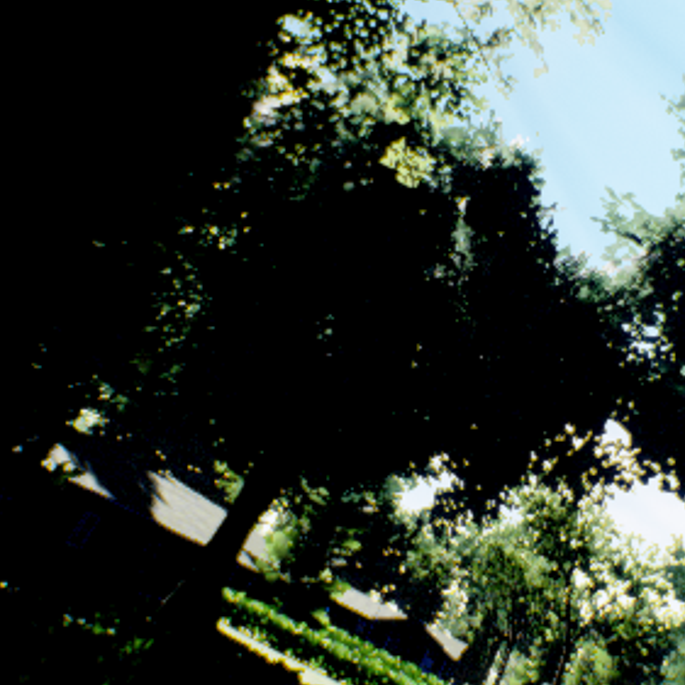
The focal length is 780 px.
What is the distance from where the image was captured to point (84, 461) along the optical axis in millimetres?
39117

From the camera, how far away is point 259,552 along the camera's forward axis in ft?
223

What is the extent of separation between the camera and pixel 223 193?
60.3ft

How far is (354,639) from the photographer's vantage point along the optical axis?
7320 cm

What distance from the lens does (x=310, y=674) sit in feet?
145

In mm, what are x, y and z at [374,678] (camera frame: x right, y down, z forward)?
(2300, 20525, 47968)

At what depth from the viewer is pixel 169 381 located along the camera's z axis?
117 feet

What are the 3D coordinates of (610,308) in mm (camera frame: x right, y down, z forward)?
(12907, -1625, 35491)

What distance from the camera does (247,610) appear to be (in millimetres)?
50848

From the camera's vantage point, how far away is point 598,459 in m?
31.8

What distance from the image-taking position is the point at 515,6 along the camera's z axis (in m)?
12.6

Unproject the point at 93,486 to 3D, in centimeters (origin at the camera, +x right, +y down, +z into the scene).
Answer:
(-1029, 630, 3697)
